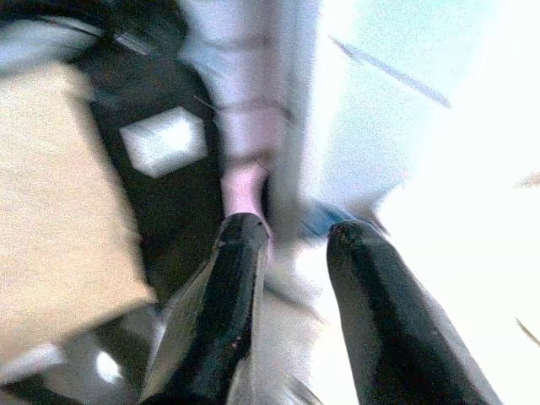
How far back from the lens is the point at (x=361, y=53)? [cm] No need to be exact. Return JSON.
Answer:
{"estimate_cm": 25}
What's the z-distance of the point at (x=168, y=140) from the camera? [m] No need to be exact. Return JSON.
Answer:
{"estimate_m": 0.31}
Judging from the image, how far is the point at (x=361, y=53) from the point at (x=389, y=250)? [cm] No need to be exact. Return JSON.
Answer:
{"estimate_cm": 22}
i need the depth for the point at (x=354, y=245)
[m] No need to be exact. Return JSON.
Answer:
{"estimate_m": 0.08}
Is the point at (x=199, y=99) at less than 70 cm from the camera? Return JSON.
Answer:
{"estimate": true}
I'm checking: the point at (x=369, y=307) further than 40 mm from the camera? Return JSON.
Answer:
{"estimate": true}
